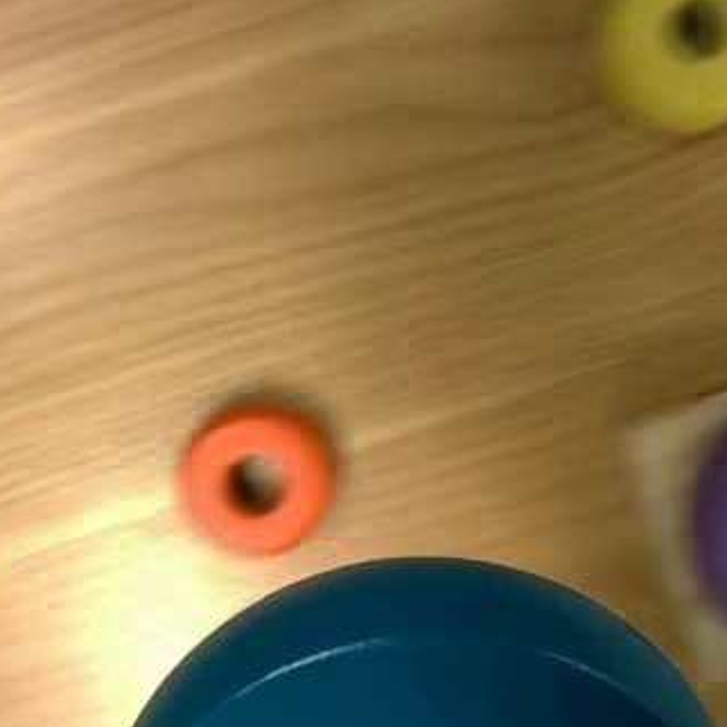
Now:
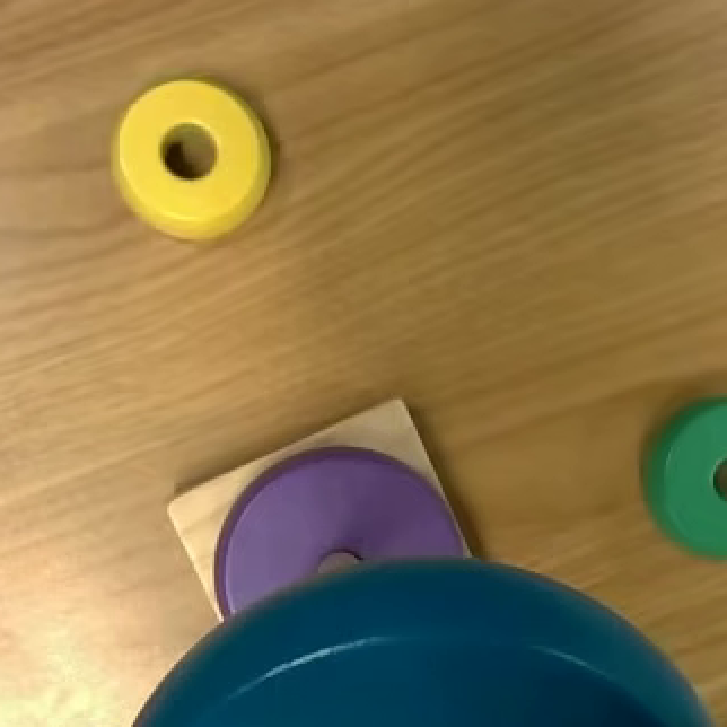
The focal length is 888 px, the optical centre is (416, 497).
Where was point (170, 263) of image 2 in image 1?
[638, 158]
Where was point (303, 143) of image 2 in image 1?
out of view
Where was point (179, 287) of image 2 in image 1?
[648, 187]
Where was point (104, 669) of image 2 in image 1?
hidden
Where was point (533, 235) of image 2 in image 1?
out of view
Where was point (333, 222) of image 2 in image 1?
out of view
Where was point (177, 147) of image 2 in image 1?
[681, 19]
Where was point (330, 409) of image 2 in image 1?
out of view
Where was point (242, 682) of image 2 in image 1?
on the gripper
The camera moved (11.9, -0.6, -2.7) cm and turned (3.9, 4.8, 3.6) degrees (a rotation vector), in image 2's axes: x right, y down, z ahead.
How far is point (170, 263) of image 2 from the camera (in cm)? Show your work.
Match in image 1: (638, 158)
Lens distortion: small
Corrected for the turn = (638, 158) rotated by (-3.9, -4.8, -3.6) degrees = (537, 220)
Parallax in x = 537 - 170 = 367 px
Pixels from centre = 537 - 416 = 121 px
Depth = (focal length × move right - pixels from centre × move ahead) / parallax = (888 × 11.9 - 121 × (-2.7)) / 367 = (10567.2 - (-326.7)) / 367 = 10893.9 / 367 = 29.7 cm
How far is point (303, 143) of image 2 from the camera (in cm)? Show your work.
Match in image 1: out of view, so can't triangulate
Depth ≈ 29.4 cm
